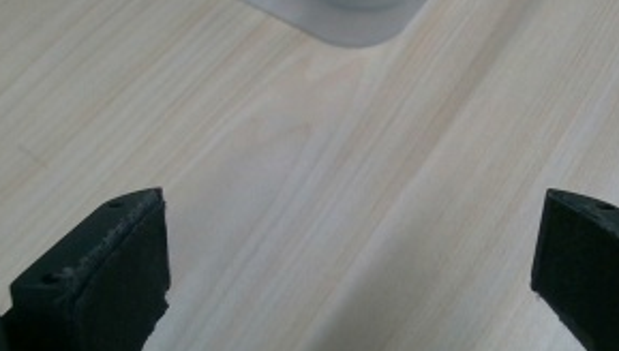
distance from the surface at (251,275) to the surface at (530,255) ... 10.2cm
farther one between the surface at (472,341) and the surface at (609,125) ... the surface at (609,125)
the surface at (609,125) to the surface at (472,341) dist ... 10.7cm
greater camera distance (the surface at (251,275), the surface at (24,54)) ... the surface at (24,54)
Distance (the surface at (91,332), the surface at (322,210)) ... 12.0cm
